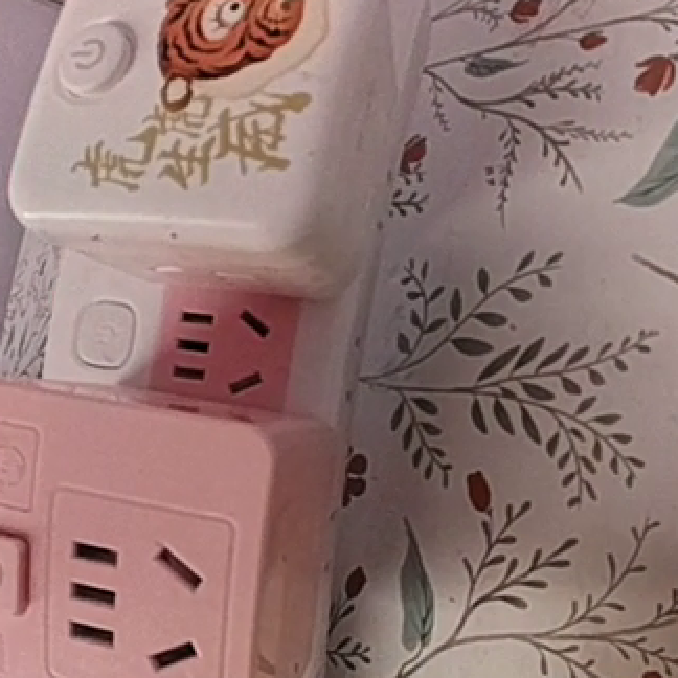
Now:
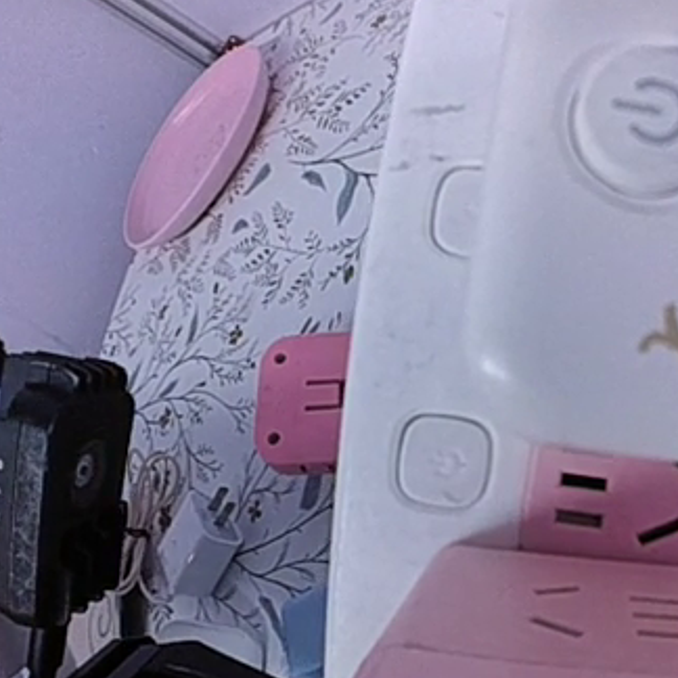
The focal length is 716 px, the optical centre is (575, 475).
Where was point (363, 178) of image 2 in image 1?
hidden
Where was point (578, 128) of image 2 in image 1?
moved
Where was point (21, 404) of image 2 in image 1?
moved
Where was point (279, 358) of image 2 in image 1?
hidden
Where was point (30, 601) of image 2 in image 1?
out of view
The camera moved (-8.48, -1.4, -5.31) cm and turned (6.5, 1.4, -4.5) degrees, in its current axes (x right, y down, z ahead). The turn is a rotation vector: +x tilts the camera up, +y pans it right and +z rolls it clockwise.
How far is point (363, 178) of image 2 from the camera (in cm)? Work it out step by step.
In image 1: hidden, so can't triangulate
Depth ≈ 37.7 cm
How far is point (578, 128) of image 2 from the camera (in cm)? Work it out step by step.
In image 1: it moved, so can't triangulate
Depth ≈ 6.3 cm
